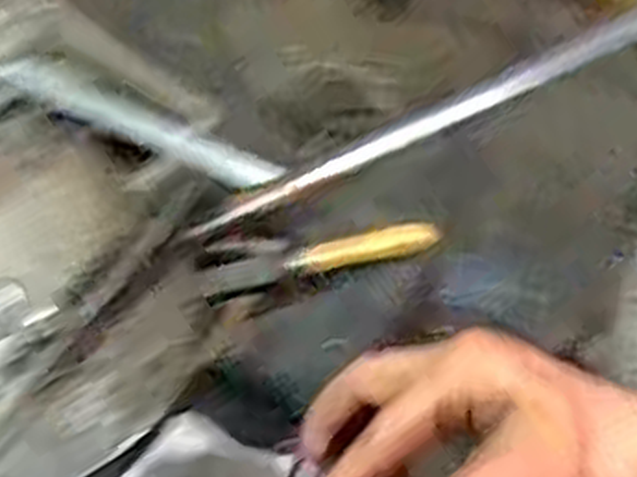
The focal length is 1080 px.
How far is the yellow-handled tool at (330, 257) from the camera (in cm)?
64.7
